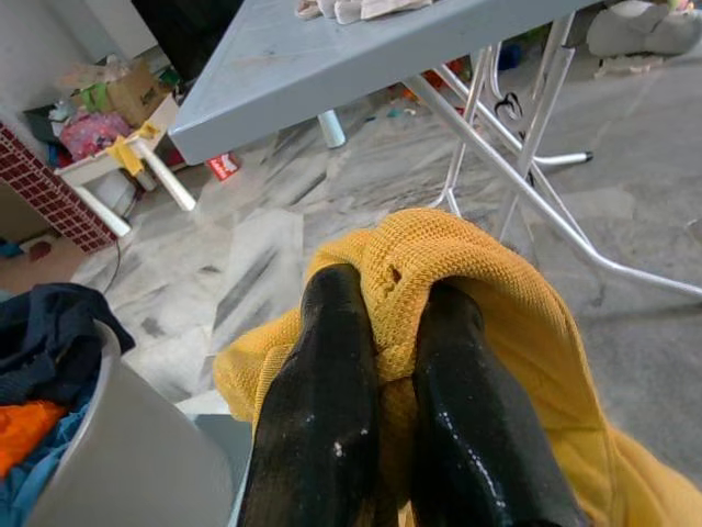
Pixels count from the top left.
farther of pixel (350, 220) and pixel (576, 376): pixel (350, 220)
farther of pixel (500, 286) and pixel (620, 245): pixel (620, 245)
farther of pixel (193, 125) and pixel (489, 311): pixel (193, 125)
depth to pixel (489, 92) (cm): 90
